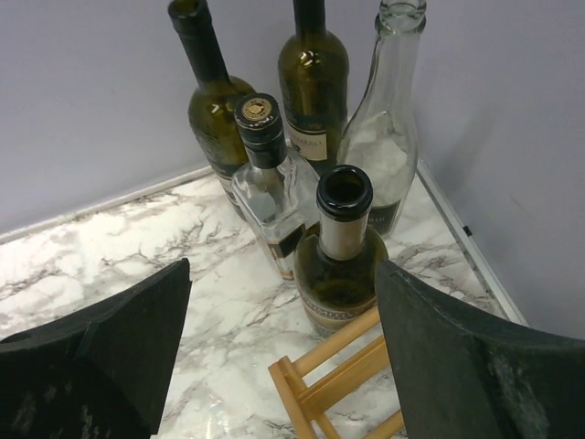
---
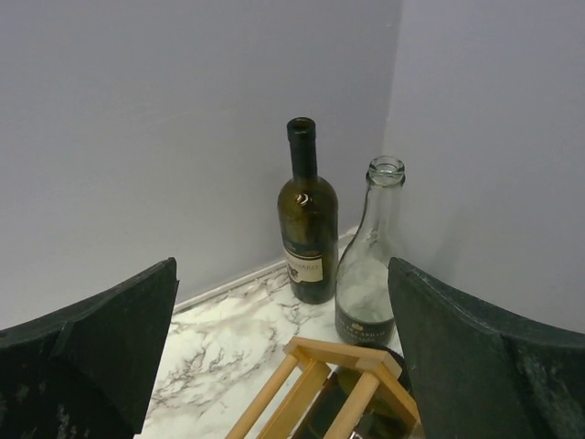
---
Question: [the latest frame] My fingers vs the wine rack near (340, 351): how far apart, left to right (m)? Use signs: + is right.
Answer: +0.042

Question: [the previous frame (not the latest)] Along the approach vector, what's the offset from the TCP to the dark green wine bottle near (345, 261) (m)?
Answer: 0.052

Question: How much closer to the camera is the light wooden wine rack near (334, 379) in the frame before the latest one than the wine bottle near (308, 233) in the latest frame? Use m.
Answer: 0.174

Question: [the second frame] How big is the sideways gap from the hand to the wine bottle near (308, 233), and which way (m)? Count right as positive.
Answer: +0.023

